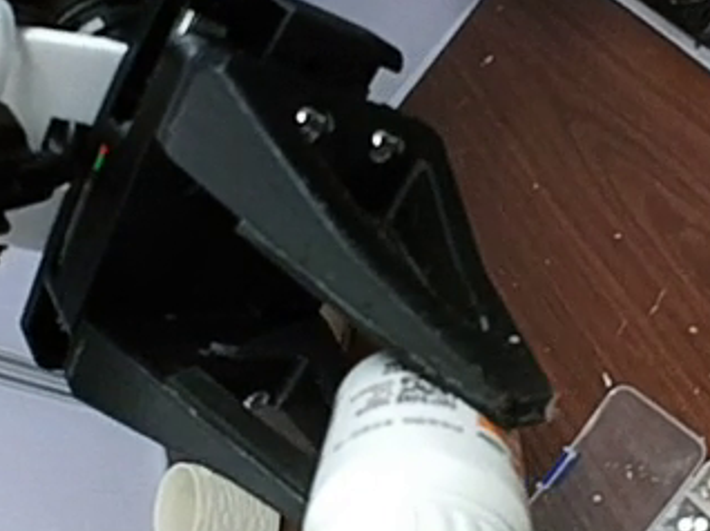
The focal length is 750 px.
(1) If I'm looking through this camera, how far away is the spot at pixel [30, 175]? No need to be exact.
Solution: Maybe 14 cm.
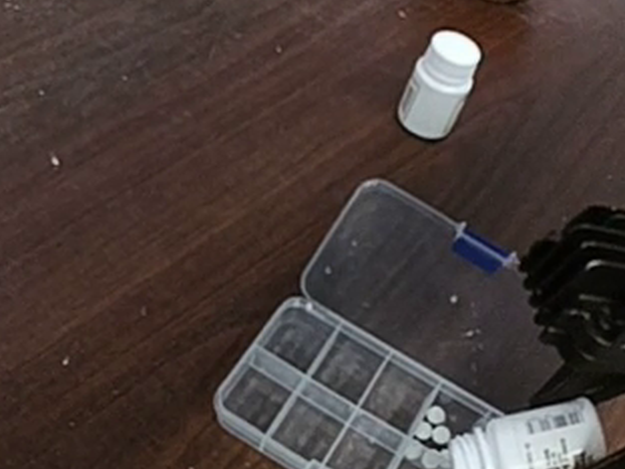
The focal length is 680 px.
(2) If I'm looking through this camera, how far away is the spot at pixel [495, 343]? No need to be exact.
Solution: Maybe 32 cm.
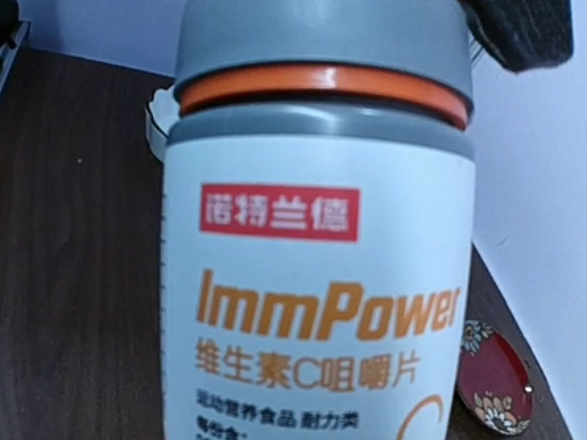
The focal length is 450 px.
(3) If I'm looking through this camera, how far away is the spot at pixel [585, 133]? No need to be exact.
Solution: Maybe 58 cm.
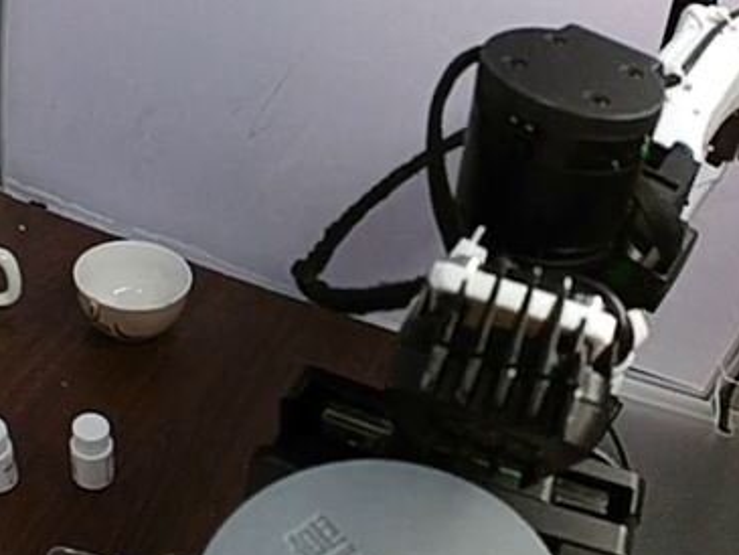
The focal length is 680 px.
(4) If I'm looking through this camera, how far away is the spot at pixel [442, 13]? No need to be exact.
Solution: Maybe 65 cm.
